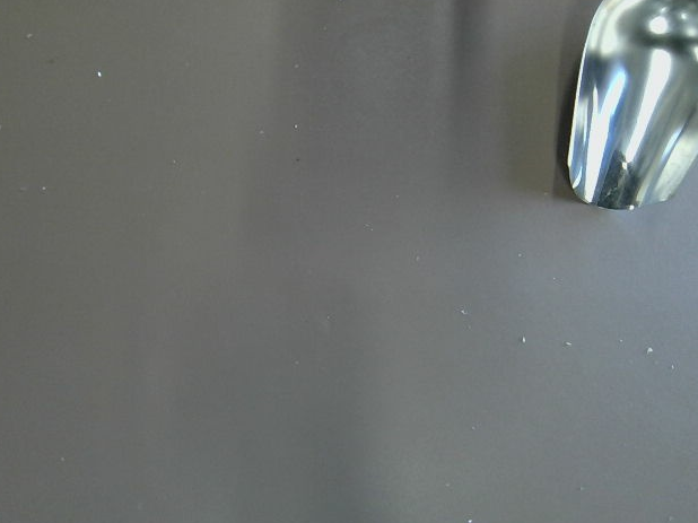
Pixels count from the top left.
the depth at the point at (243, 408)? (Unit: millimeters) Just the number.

347

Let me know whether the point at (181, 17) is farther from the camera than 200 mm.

Yes

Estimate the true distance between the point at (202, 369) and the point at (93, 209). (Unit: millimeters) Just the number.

135

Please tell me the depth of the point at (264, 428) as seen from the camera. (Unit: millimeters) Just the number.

345

